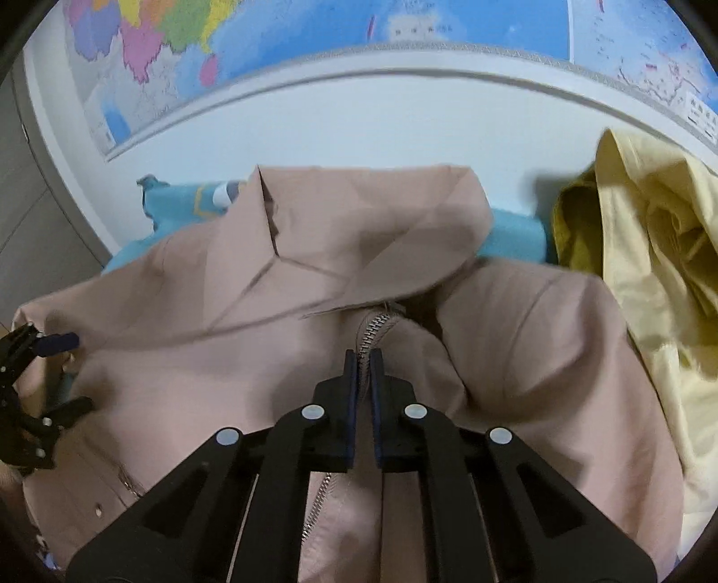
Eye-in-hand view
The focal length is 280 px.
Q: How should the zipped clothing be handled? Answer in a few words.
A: Grip the cloth gently, avoiding the zip.
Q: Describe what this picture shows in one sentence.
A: A black gripper is in front of a tan-pink garment with metal zips, with yellow fabric to the right and a colourful map on the white wall behind.
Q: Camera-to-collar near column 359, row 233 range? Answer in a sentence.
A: Looking through the camera, the collar near column 359, row 233 is about 19.3 cm away.
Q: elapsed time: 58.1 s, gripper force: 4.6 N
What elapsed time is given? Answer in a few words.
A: 58.1 s
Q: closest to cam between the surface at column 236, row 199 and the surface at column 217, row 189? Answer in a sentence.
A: Measured from the camera, the closer of the surface at column 236, row 199 and the surface at column 217, row 189 is the surface at column 236, row 199.
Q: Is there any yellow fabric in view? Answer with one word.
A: Yes
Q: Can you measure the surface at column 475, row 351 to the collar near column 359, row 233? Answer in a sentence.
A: From the surface at column 475, row 351 to the collar near column 359, row 233 it is 11.6 cm.
